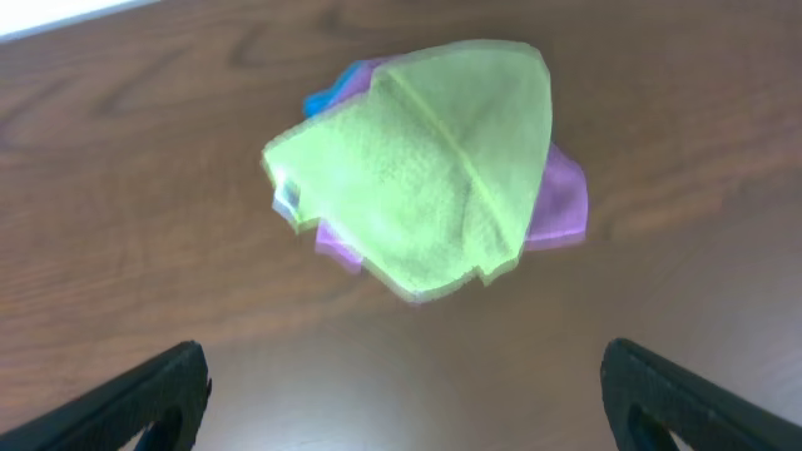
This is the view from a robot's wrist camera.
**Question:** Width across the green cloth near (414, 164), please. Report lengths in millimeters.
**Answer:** Approx. 186 millimeters.

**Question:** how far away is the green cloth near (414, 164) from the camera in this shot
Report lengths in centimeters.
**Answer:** Approx. 28.3 centimeters.

